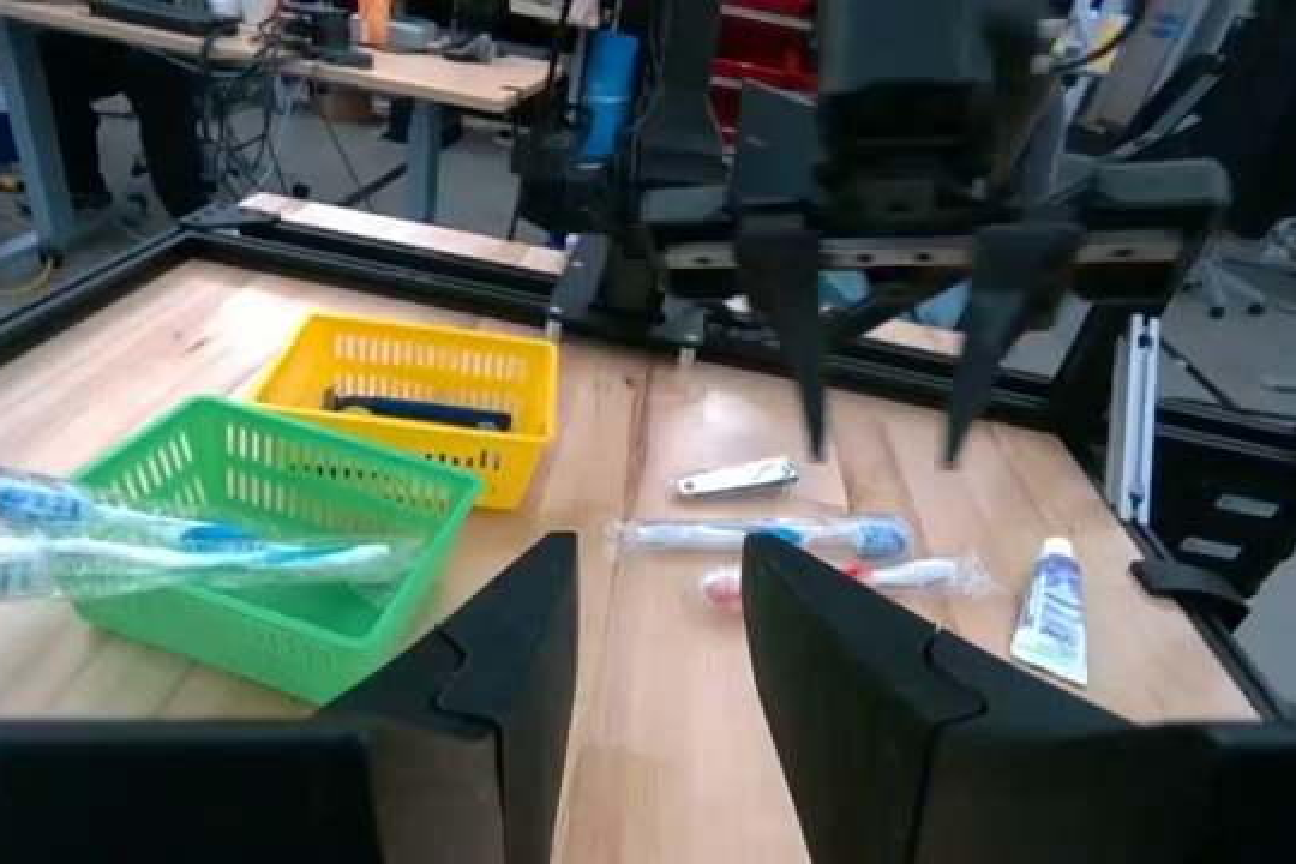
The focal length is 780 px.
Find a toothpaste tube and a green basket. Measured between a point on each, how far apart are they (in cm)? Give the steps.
Toothpaste tube: pixel (1050, 649), depth ≈ 39.6 cm
Green basket: pixel (303, 481), depth ≈ 38.2 cm
Offset in the image plane ≈ 38.7 cm
Depth offset = 39.6 - 38.2 = 1.4 cm
Distance = sqrt(offset in the image plane^2 + depth offset^2) = sqrt(38.7^2 + 1.4^2) = 38.7 cm
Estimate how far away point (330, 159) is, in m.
3.272
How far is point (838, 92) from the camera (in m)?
0.226
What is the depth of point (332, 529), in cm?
38.8
